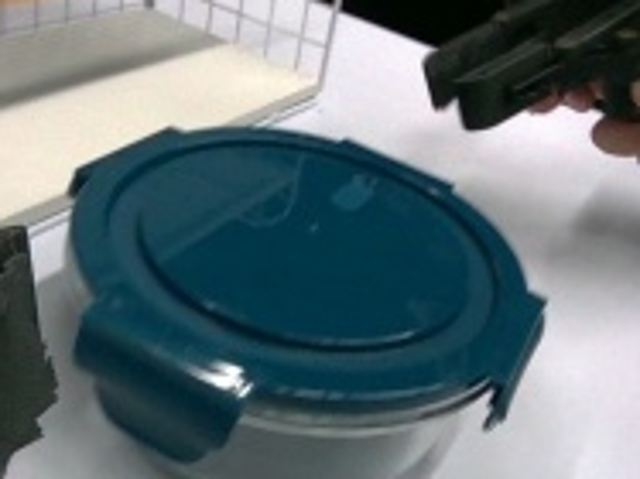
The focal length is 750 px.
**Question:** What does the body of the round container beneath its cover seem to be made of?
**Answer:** It seems to be made of clear glass or clear plastic.

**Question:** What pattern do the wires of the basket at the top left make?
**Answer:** An open grid

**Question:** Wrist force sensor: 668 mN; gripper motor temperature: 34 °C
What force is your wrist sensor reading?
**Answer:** My wrist force sensor is reading 668 mN.

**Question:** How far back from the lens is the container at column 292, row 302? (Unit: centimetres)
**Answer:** Depth: 20.9 cm.

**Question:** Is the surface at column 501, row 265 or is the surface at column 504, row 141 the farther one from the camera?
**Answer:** That would be the surface at column 504, row 141.

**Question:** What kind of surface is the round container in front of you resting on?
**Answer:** It is resting on a plain white tabletop.

